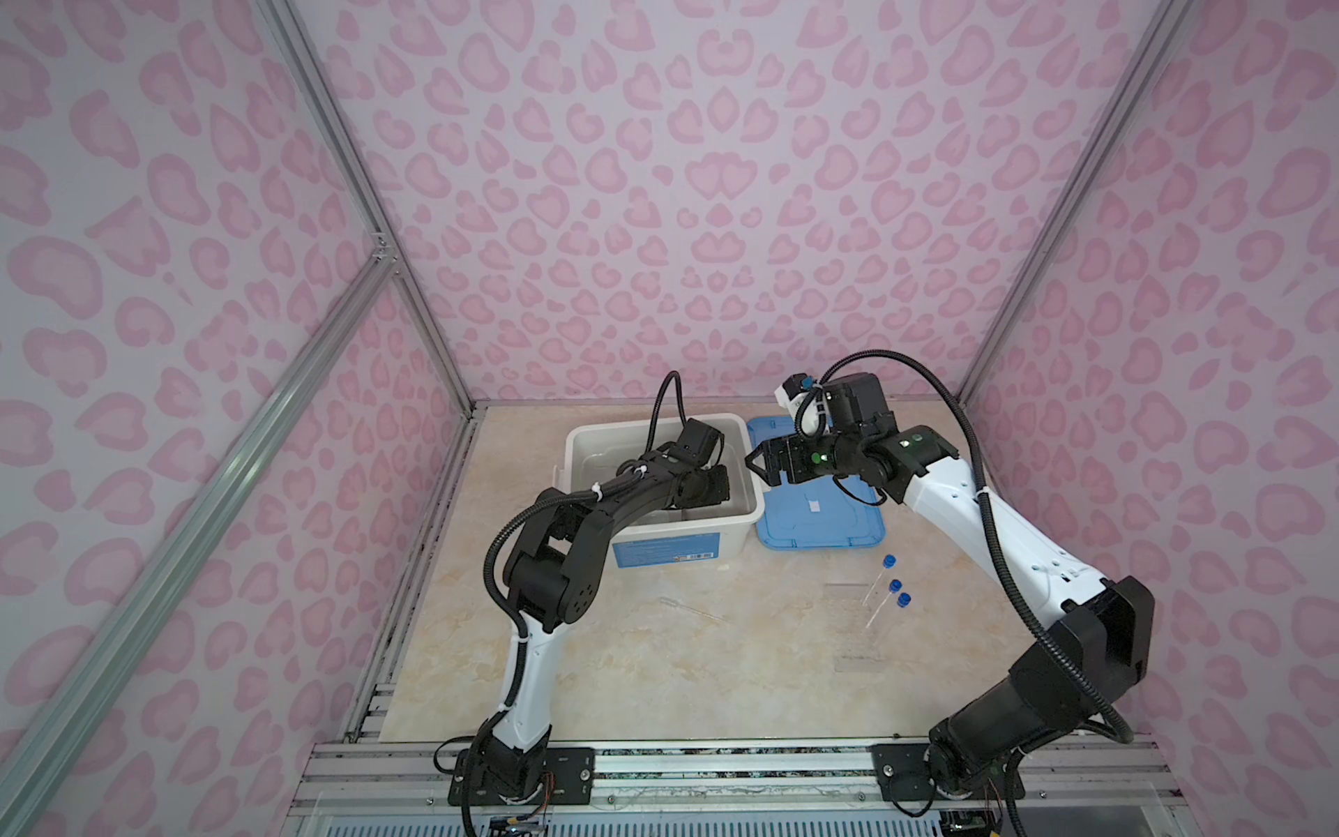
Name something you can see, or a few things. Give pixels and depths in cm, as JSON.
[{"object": "clear test tube rack", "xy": [878, 608], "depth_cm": 83.2}, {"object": "clear plastic pipette", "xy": [665, 600], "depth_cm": 92.4}]
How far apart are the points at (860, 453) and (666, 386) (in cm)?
33.3
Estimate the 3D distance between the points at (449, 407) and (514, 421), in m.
0.158
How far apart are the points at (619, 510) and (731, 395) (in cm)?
69.9
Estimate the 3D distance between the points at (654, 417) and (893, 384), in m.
0.695
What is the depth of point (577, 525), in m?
0.600
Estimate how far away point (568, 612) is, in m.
0.557
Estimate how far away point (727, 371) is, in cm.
120.9
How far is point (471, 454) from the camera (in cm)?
115.1
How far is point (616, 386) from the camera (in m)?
1.241
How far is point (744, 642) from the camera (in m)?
0.872
